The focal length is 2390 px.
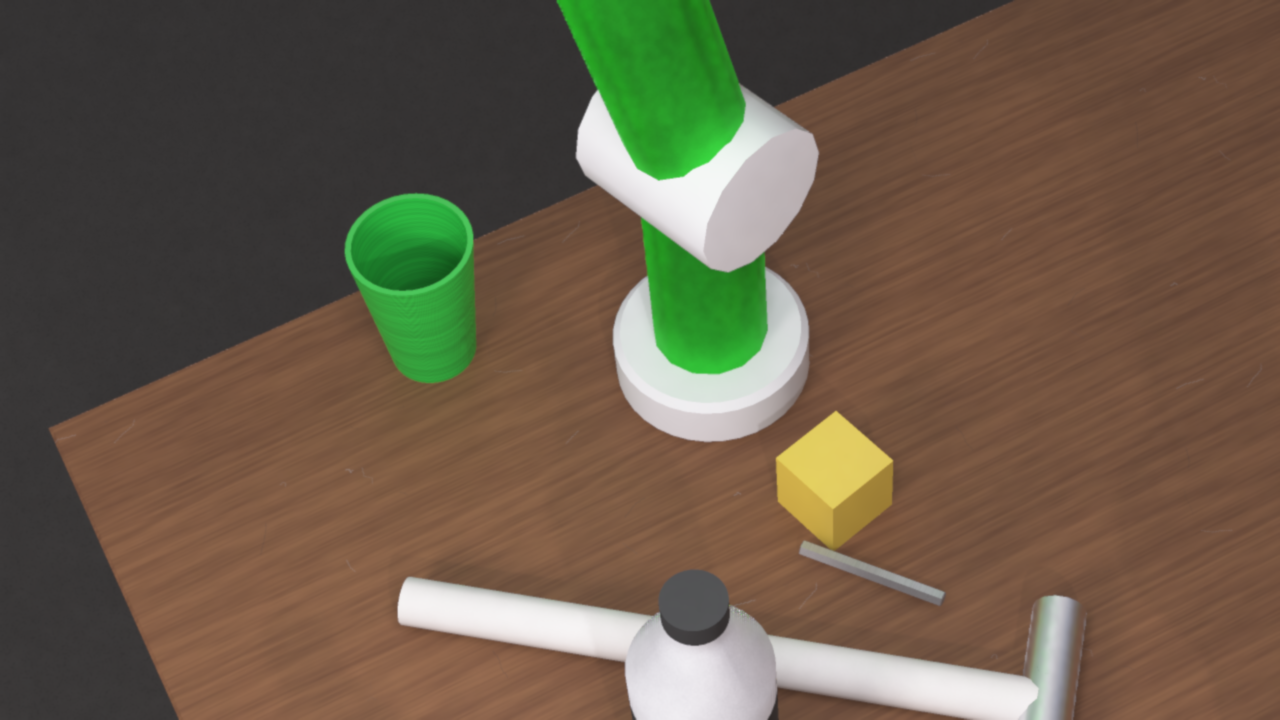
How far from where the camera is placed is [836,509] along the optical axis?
121.6 cm

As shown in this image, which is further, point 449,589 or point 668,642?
point 449,589

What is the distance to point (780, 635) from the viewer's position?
4.008 ft

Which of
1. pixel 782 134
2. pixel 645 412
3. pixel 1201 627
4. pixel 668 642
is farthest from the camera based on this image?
pixel 645 412

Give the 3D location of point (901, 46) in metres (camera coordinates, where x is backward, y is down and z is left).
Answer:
(-2.479, -0.326, -0.272)

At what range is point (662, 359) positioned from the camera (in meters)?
1.284

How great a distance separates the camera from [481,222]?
2383 mm

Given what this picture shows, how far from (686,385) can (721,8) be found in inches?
51.76

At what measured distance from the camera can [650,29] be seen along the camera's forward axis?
1025 millimetres

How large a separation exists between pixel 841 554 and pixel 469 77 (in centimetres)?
134.9

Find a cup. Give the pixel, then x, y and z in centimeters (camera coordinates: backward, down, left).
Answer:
(414, 260), at (-131.8, -5.5, 12.4)

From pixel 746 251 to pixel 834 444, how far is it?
0.409 ft

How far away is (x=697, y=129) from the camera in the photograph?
1.101 meters

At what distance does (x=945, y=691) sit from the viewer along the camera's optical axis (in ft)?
3.841

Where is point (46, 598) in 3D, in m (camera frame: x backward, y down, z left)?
(-2.165, 0.216, 0.538)

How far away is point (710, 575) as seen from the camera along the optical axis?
40.13 inches

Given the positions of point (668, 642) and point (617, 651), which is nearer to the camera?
point (668, 642)

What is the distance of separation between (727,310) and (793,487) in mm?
98
